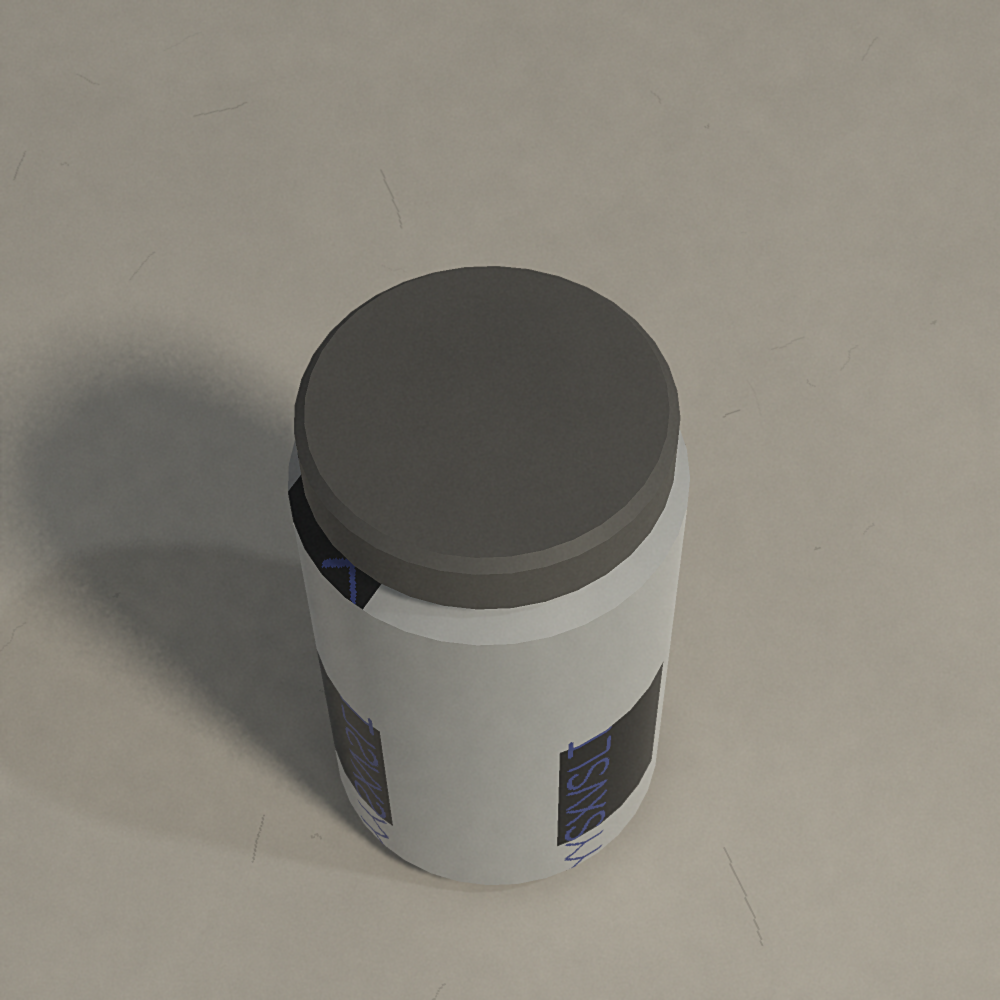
Point [404, 521] or point [771, 856], which one's closer? Answer in a sentence. Answer: It's point [404, 521].
What is the direct line distance between the jar at [491, 564] and point [693, 34]? (Unit: inches) Answer in a sentence. Answer: That's roughly 12.0 inches.
Compare point [674, 682] with point [430, 568]: which one is closer to the camera? Tell me briefly. Answer: Point [430, 568].
nearer the camera? point [693, 34] or the jar at [491, 564]
Answer in a sentence. Answer: I'd say the jar at [491, 564].
need distance point [771, 856] to point [674, 682]
(Unit: inches) Tell me briefly. Answer: ~1.9 inches
